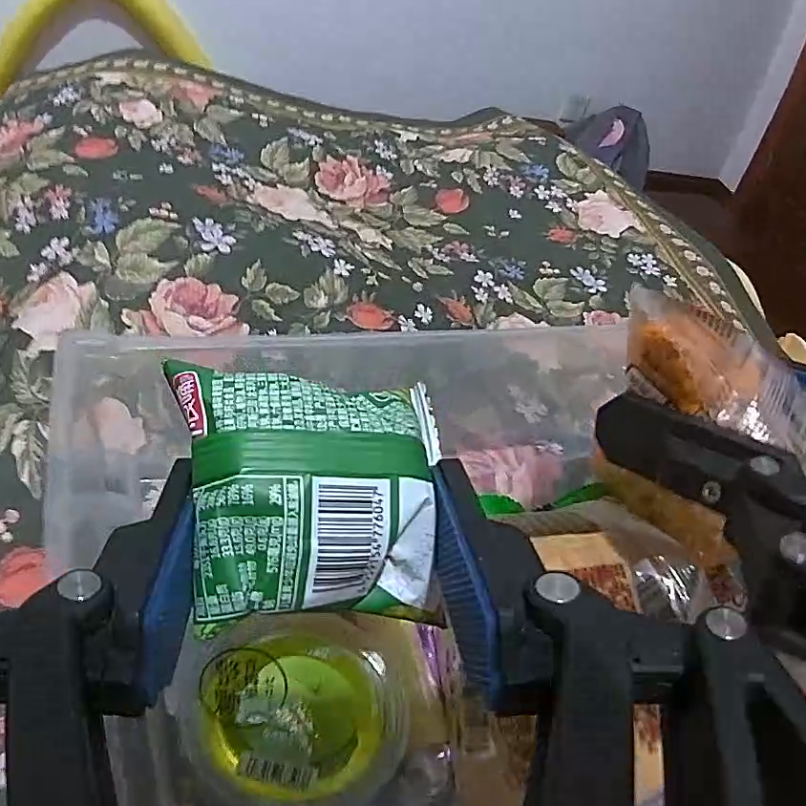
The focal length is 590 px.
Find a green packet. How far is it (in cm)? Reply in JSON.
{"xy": [312, 482], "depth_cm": 10.1}
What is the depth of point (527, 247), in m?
0.407
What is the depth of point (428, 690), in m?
0.141
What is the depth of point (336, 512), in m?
0.100
